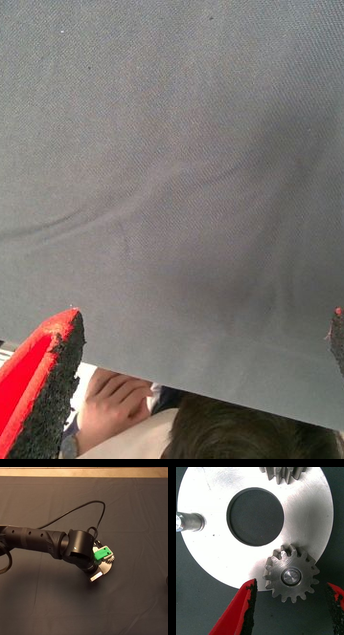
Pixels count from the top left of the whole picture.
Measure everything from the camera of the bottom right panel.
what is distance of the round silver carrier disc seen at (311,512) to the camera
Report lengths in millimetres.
around 116 millimetres

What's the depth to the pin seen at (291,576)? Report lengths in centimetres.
around 9.7 centimetres

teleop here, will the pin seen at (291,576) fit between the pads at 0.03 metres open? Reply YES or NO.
YES

